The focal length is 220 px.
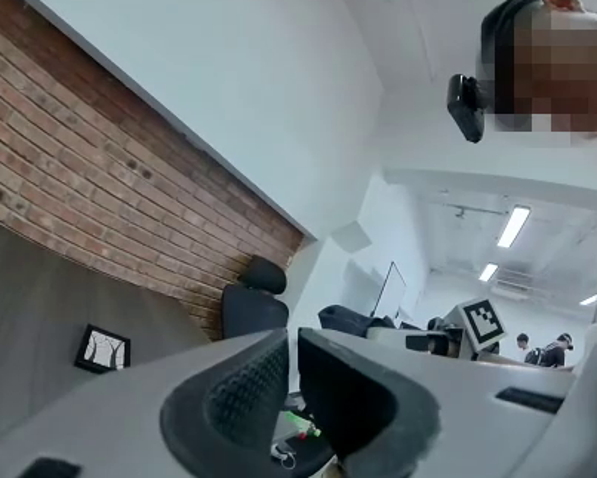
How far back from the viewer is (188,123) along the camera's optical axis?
2.379 ft

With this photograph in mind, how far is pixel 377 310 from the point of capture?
7.157 ft

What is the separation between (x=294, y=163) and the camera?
3.889 feet

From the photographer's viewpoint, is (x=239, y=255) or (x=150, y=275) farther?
(x=239, y=255)

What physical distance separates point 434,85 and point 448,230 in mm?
2571

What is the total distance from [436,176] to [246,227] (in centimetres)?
132.2

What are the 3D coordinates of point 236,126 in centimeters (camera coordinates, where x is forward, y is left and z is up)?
(87.7, 26.8, 48.8)

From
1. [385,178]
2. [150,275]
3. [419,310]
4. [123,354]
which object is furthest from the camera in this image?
[419,310]

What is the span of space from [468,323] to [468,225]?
376.1 centimetres

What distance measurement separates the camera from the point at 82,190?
1.952ft

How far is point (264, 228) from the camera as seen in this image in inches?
51.39

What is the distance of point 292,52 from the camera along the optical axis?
98.9 cm

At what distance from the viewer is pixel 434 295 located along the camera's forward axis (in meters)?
4.573

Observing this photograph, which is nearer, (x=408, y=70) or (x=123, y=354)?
(x=123, y=354)

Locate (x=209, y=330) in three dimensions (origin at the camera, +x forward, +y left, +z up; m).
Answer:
(1.159, 0.490, -0.521)

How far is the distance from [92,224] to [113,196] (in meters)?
0.134

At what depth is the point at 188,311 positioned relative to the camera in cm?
104.4

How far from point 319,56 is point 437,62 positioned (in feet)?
3.827

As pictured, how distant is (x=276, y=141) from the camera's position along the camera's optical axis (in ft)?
3.479

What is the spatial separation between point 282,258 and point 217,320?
1.853ft

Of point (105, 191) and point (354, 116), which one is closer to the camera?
point (105, 191)

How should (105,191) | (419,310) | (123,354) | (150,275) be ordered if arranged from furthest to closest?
(419,310) > (150,275) > (105,191) > (123,354)

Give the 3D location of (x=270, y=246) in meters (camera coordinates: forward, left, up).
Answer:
(1.377, 0.174, -0.047)
